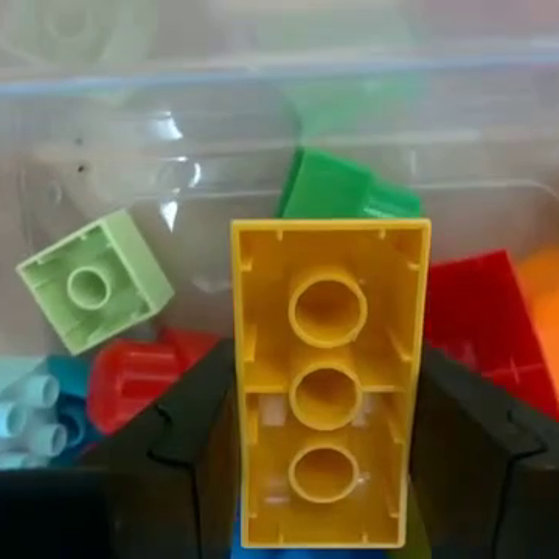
[request] From this photo, how wide is the lime green block located at (93, 278)? I need it in mm.
[reply] approximately 36 millimeters
